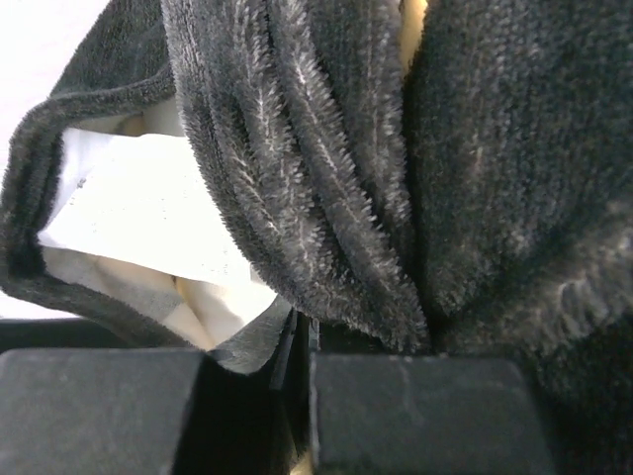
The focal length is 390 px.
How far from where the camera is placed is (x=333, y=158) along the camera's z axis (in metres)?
0.076

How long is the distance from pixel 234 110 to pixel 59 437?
0.070 metres

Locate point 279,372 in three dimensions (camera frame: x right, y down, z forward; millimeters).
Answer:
(-8, 24, 69)

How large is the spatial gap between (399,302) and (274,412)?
1.25 inches

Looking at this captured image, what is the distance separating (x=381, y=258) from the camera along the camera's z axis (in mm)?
77

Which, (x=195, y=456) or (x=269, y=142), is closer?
(x=195, y=456)

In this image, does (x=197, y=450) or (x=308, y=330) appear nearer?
(x=197, y=450)

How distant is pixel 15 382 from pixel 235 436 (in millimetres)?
27

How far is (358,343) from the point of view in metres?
0.082

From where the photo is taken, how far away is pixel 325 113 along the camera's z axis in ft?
0.244

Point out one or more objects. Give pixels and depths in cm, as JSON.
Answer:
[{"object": "pillowcase", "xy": [346, 197], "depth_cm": 7.7}]

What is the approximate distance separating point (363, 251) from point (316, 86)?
0.033 m

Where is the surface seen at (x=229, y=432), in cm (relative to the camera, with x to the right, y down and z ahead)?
(-1.2, 2.4, 4.7)

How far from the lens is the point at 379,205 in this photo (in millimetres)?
77

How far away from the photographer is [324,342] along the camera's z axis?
8.3 cm

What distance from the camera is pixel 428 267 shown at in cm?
8.0

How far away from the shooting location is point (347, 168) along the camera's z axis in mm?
76
